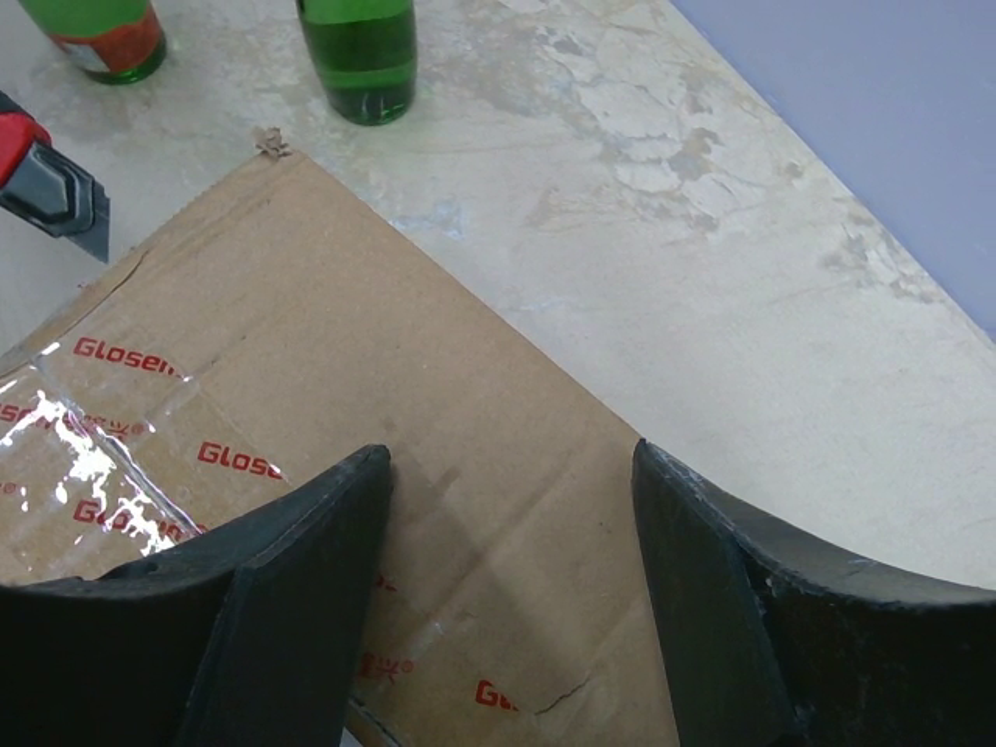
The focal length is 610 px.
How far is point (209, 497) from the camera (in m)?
0.140
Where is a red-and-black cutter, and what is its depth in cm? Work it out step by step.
Pixel: (47, 190)
Edge pixels: (17, 213), (69, 160)
Apparent span = sqrt((69 - 17)^2 + (213 - 160)^2) = 74 px
Real span: about 1.9 cm
Distance from the camera = focal length * real span / apparent span = 610 * 1.9 / 74 = 15.7 cm
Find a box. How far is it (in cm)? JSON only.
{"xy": [274, 335], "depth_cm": 15.5}
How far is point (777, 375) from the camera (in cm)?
36.8
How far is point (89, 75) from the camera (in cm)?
40.4
